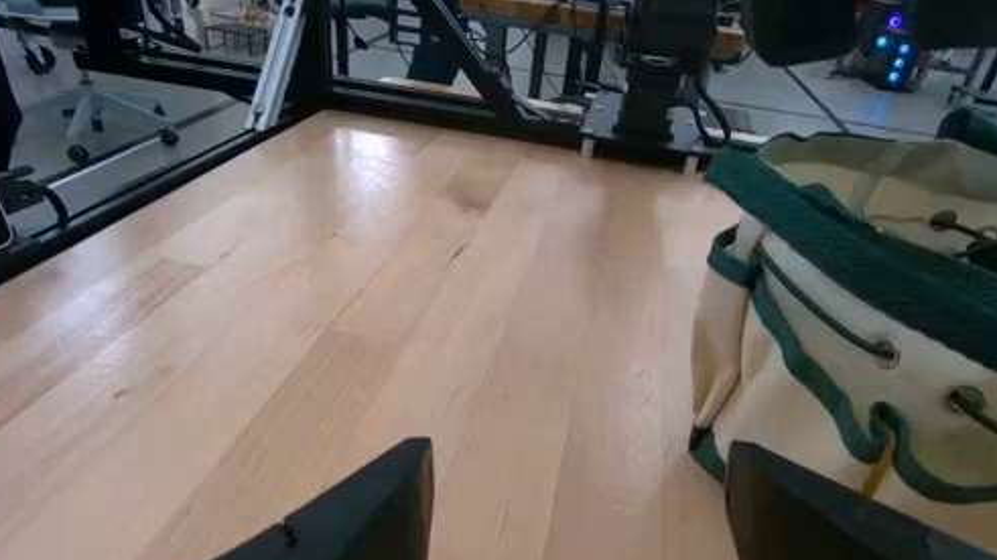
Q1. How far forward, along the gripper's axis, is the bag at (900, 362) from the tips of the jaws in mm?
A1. 65

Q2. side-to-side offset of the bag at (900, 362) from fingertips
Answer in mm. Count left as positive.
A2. -88

